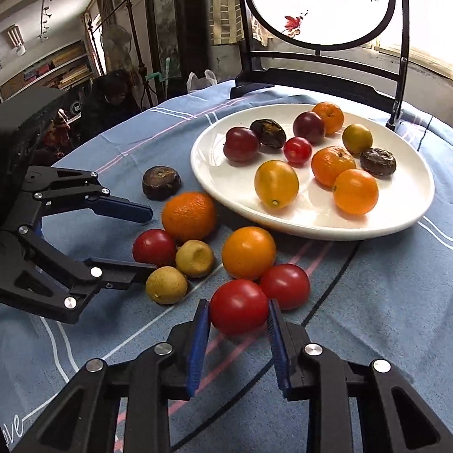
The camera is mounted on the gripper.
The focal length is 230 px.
Question: So how far away from us is the red tomato seen at (238,309) in this picture?
A: 5.8 centimeters
B: 11.1 centimeters
Answer: B

Question: Grasp planning: width of the yellow-green fruit seen at (165,285)?
A: 2.5 centimeters
B: 4.9 centimeters
Answer: A

Question: what depth is the yellow-green fruit seen at (165,285) at
A: 24.6 centimeters
B: 13.8 centimeters
Answer: B

